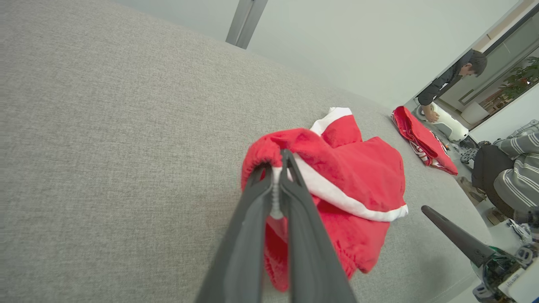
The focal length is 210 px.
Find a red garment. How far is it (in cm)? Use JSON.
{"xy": [427, 146], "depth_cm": 48.0}
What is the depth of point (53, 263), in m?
0.114
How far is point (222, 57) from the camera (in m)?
0.343
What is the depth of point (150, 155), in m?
0.179
